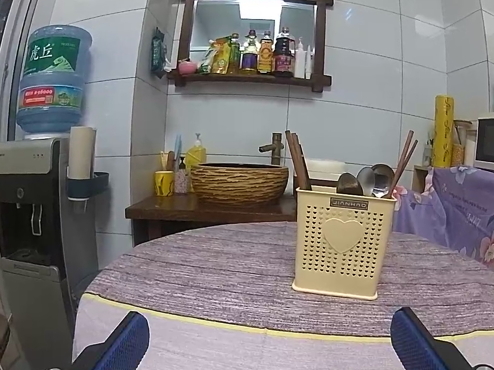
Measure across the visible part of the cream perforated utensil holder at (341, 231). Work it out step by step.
Actual size: about 12.9 cm
Opposite edges: (296, 241), (385, 249)
Size in pixels = sqrt((385 - 296)^2 + (249 - 241)^2) = 89 px
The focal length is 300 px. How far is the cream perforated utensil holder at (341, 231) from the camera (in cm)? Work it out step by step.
Depth = focal length * actual size / size in pixels = 300 * 12.9 / 89 = 43.5 cm
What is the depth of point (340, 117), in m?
1.389
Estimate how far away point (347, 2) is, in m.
1.229
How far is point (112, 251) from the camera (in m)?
1.084
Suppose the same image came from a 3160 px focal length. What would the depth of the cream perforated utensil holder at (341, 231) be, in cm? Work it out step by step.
Depth = focal length * actual size / size in pixels = 3160 * 12.9 / 89 = 458.0 cm
